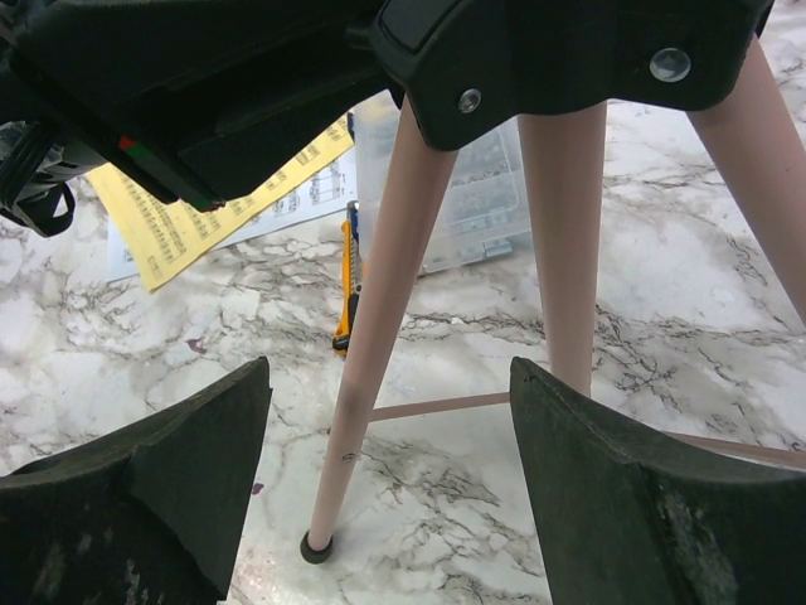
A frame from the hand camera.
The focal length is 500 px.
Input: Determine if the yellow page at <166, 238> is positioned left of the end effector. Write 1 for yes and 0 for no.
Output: 1
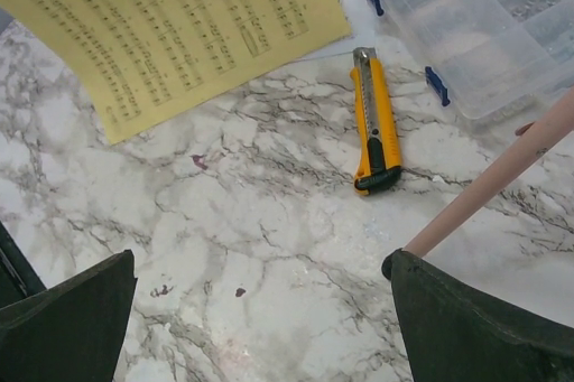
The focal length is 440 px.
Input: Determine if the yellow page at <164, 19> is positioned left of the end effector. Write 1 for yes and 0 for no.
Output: 1
